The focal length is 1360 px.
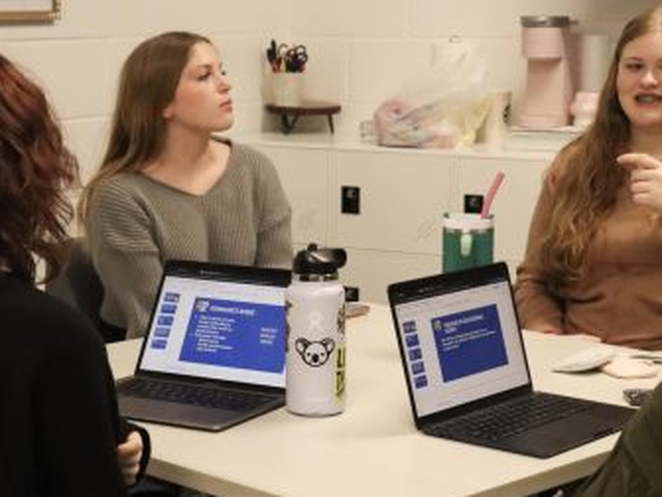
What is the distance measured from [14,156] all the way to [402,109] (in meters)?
2.41

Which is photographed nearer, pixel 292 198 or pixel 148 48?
pixel 148 48

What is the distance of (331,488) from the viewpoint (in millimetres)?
1671

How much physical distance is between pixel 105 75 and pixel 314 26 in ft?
2.96

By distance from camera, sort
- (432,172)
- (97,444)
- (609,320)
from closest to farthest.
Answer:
(97,444) → (609,320) → (432,172)

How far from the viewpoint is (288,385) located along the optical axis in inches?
77.7

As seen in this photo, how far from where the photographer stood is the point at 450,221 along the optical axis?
2.68 m

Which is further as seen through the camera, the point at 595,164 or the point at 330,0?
the point at 330,0

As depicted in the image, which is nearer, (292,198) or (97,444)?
(97,444)

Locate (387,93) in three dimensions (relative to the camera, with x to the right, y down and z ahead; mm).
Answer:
(172, -473, 4184)

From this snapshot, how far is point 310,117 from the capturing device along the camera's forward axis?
4269mm

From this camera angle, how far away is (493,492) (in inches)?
66.2

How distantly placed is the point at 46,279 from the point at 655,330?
1267mm

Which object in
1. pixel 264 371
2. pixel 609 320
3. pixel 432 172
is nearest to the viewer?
pixel 264 371

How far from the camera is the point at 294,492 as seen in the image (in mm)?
1656

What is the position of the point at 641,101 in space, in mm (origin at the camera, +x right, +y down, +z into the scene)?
(600, -284, 2629)

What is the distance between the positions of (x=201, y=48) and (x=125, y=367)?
0.85m

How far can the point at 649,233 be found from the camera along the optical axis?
2.56 m

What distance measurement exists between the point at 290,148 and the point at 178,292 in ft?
6.11

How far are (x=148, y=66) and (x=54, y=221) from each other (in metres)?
1.23

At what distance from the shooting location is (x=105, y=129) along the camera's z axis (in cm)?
362

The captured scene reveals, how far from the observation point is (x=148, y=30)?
12.3ft

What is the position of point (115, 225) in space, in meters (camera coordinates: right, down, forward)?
(-0.41, -0.04, 2.63)
